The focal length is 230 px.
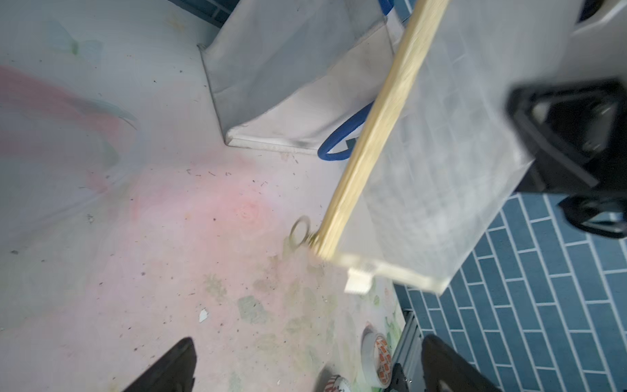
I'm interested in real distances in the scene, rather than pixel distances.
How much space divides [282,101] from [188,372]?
0.278 meters

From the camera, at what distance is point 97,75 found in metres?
0.237

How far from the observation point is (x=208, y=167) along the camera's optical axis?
11.97 inches

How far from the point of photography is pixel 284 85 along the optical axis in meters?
0.298

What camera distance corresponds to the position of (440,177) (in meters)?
0.144

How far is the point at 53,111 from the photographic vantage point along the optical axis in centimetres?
20.2

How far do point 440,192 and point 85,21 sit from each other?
37.3cm

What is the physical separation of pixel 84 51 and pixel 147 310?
0.249 m

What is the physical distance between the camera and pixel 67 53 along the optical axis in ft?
0.733

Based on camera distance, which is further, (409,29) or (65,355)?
(65,355)

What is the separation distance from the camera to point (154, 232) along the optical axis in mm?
232

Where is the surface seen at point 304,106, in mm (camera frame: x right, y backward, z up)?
(-13, -314, 111)

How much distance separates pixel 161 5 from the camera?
0.324 m

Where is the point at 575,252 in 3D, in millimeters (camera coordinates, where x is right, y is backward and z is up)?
(584, -521, -118)

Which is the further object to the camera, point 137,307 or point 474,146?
point 137,307

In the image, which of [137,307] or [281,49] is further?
[281,49]

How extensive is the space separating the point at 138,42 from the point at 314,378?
486 millimetres
